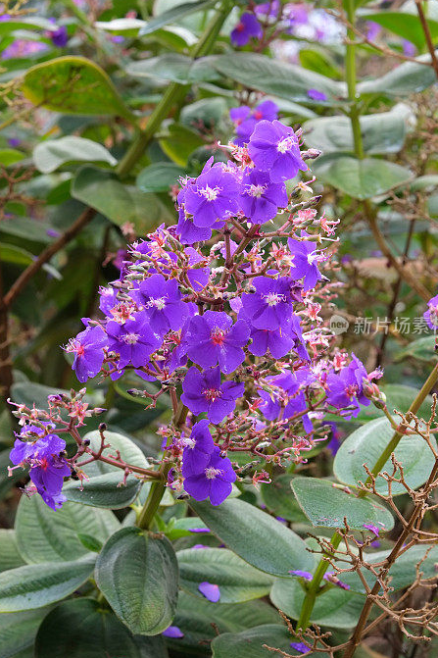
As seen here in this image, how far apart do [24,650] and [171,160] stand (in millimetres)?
828

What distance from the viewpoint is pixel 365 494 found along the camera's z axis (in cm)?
70

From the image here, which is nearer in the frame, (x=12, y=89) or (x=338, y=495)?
(x=338, y=495)

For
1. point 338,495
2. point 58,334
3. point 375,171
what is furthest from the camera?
point 58,334

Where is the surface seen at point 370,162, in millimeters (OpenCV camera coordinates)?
(224, -245, 1181)

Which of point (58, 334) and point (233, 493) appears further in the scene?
point (58, 334)

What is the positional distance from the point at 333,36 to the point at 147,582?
1.49 metres

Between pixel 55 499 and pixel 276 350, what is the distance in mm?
237

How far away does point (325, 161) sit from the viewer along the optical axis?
1.19 meters

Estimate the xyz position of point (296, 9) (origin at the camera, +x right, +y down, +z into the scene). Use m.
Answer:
(0.23, -0.96, 2.41)

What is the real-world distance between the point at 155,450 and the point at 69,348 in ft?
1.90

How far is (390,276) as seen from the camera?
1.37 metres

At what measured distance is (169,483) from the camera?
68cm

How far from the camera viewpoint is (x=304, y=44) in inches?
85.1

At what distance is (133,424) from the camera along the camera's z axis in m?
1.05

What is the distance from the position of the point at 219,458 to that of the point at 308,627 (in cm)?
24

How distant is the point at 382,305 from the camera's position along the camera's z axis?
155cm

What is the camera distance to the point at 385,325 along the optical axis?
1009 mm

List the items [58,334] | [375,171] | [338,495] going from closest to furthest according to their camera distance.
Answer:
[338,495]
[375,171]
[58,334]

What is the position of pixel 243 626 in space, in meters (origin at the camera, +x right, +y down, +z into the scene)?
(0.03, 0.32, 0.86)

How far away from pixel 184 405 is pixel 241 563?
0.25 metres

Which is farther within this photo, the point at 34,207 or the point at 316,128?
the point at 34,207

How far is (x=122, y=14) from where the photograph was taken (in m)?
1.65
